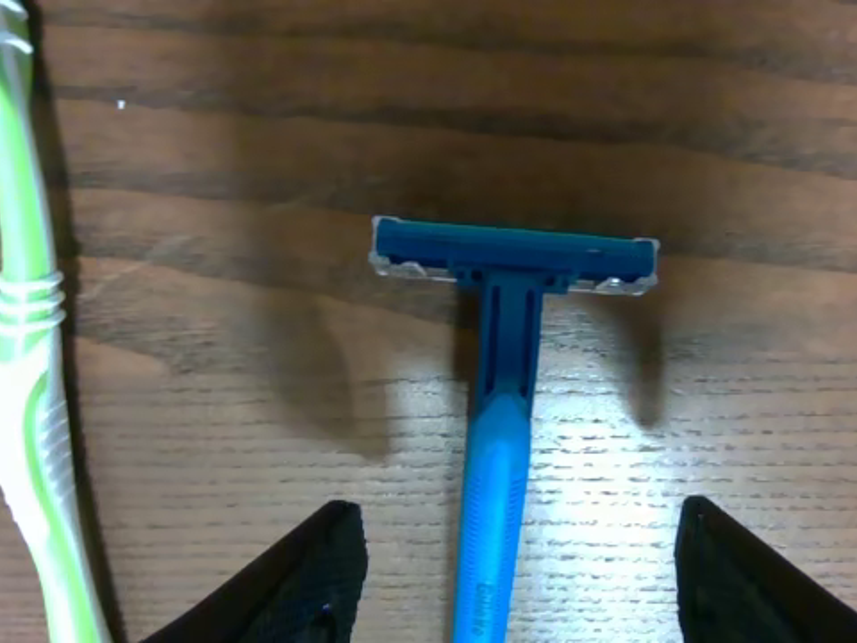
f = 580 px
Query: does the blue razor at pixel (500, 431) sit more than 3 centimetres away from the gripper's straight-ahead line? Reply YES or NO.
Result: NO.
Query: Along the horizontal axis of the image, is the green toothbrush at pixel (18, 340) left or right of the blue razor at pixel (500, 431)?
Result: Left.
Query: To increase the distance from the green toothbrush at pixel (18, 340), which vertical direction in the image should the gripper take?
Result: Down.
